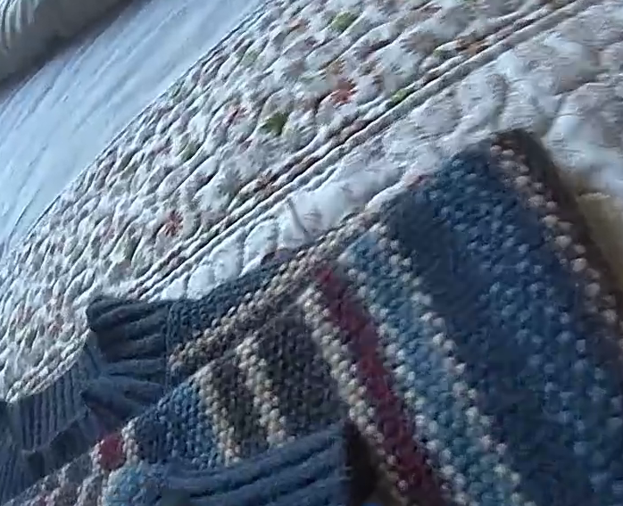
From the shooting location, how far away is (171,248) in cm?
24.2

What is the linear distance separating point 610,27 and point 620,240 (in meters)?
0.081

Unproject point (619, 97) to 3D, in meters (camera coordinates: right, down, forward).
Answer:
(0.089, -0.050, 0.139)

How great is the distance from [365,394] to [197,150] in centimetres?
17.8

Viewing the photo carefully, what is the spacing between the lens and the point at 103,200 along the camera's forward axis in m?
0.313

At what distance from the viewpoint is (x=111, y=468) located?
7.03 inches

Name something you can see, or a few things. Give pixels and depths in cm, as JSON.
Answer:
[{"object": "folded sleeve", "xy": [473, 397], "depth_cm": 10.8}]

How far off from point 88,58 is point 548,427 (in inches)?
21.86

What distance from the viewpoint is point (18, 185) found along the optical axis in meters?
0.476

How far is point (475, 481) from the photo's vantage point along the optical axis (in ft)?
0.326

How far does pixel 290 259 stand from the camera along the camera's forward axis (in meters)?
0.175

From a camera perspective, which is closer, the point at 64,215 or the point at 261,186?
the point at 261,186

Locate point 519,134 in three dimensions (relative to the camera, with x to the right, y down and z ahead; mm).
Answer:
(53, -33, 133)

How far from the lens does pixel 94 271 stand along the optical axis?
0.281m

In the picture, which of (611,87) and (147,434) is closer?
(611,87)

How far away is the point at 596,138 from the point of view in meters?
0.139

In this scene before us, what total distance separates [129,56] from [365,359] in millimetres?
397

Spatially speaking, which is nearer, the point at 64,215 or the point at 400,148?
the point at 400,148
